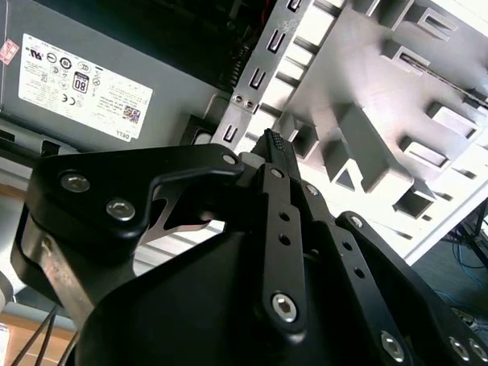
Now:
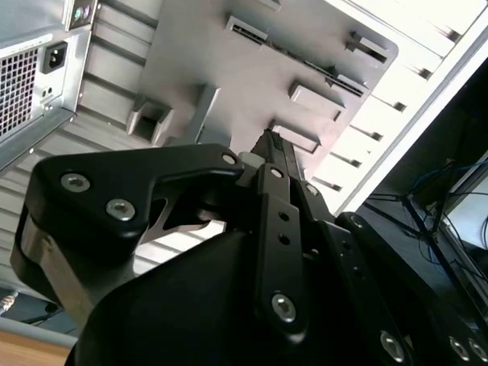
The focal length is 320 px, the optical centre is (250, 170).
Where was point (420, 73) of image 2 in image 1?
out of view
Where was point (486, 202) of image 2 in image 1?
out of view
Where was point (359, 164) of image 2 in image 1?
[474, 176]
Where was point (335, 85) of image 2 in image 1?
[481, 107]
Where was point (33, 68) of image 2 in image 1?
hidden
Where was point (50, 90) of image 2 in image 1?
hidden
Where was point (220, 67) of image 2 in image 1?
[368, 89]
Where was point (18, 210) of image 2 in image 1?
hidden
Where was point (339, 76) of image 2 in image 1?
[487, 99]
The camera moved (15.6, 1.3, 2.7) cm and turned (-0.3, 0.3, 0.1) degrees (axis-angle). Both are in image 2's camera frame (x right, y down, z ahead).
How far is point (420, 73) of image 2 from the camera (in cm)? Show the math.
Same point in image 1: out of view, so can't triangulate
Depth by eye: about 32.3 cm
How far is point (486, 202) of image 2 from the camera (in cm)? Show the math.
Same point in image 1: out of view, so can't triangulate
Depth by eye: about 126.5 cm
